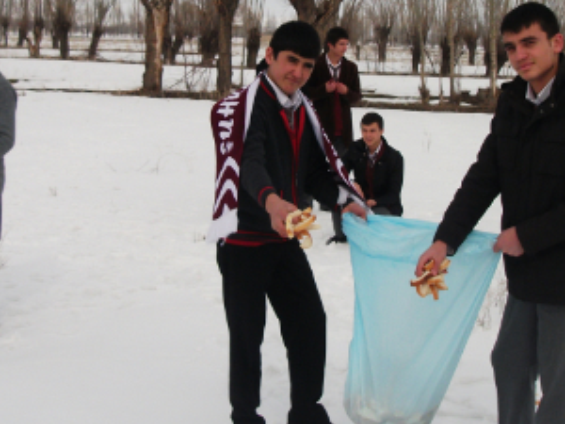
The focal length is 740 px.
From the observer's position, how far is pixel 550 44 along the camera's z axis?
2.76m

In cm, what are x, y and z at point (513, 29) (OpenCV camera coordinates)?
(88, -69, 275)

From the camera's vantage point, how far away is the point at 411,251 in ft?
11.0

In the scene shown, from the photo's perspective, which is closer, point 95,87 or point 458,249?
point 458,249

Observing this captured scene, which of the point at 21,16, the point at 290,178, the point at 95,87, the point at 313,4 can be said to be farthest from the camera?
the point at 21,16

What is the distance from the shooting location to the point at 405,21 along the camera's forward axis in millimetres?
42078

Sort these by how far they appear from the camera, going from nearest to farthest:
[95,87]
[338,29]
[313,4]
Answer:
[338,29] → [313,4] → [95,87]

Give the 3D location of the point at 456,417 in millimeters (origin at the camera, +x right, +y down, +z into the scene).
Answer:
(889, 1039, 3861)

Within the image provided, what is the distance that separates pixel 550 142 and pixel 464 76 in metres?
42.4

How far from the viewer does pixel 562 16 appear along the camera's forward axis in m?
32.7

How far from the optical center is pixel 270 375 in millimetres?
4340

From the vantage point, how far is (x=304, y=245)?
306 cm

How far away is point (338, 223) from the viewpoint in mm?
7158

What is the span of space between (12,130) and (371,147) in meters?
3.17

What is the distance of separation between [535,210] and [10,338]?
11.3ft

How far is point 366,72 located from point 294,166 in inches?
1626

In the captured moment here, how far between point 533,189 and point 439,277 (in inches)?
20.8

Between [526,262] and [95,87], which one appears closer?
[526,262]

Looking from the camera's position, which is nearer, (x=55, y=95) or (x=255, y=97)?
(x=255, y=97)

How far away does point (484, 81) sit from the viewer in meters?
39.3

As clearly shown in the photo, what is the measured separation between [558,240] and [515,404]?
0.82 m

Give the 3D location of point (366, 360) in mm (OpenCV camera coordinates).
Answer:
(384, 674, 3442)

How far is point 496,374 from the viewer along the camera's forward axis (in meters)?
3.21
